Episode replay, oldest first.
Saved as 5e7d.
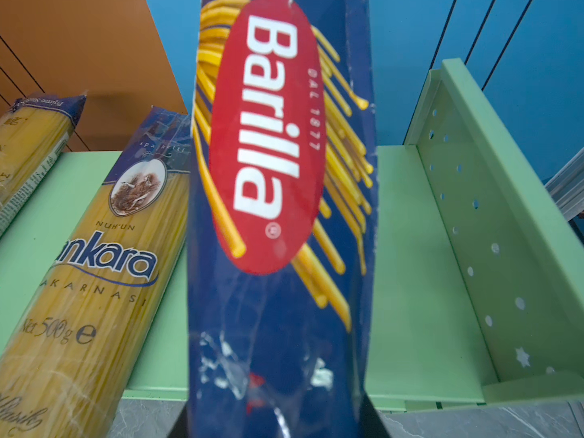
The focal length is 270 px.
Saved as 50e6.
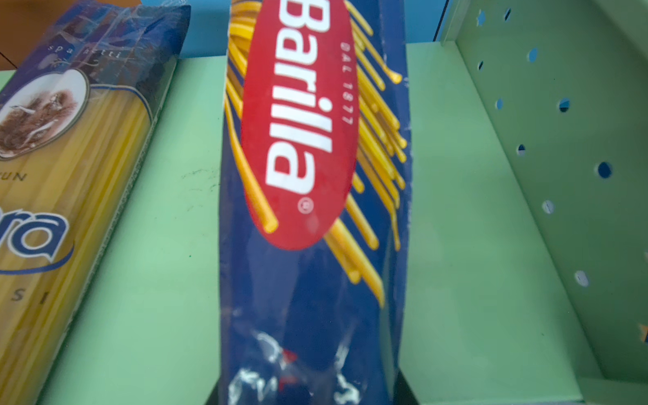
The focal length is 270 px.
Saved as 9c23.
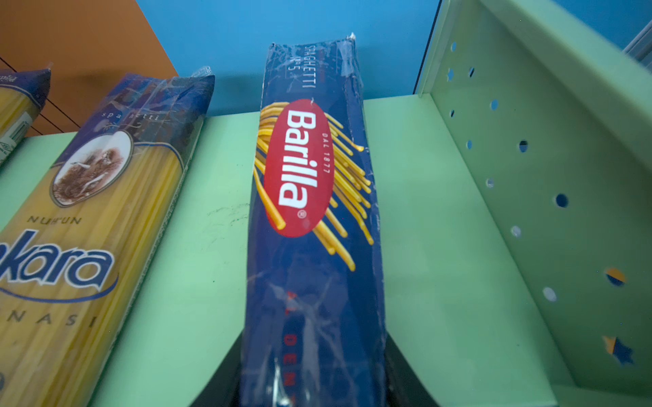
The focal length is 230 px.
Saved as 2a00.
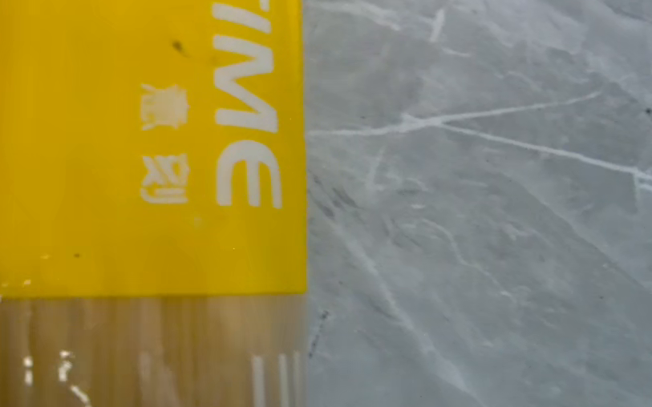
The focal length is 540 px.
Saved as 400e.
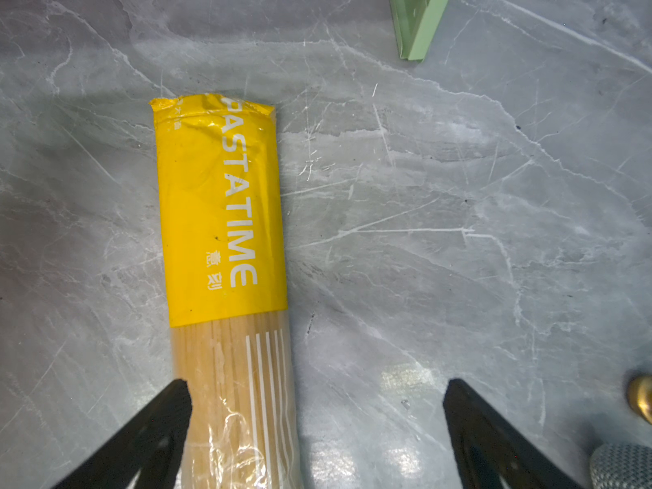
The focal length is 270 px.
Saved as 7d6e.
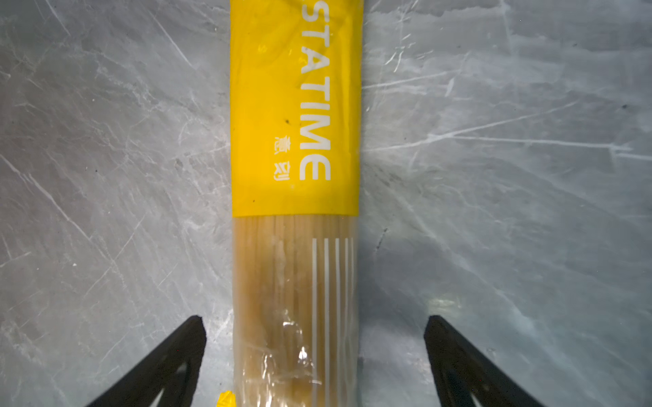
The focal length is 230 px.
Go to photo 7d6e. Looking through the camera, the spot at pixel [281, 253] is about 10.9 cm away.
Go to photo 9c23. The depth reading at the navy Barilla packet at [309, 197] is 8.2 cm.
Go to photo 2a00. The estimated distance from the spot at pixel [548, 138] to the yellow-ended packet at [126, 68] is 14.6 cm.
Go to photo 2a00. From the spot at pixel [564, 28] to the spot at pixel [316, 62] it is 9.4 cm.
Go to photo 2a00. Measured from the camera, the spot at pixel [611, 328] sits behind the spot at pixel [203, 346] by 10.9 cm.
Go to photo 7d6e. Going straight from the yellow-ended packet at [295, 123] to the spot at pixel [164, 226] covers 12.2 cm.
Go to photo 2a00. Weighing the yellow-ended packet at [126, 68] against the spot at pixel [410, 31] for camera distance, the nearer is the yellow-ended packet at [126, 68].
